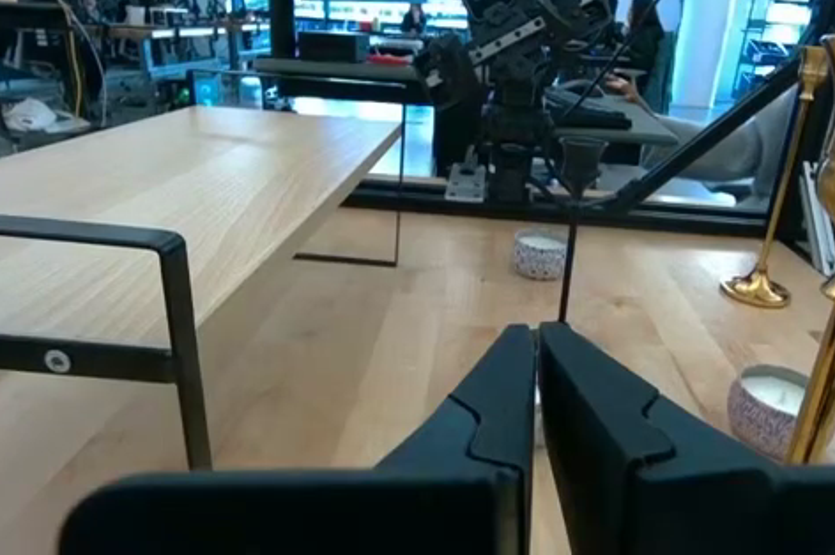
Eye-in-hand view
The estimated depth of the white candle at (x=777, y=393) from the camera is 37.5 cm.
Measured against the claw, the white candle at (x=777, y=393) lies right.
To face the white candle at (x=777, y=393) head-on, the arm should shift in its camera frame down.
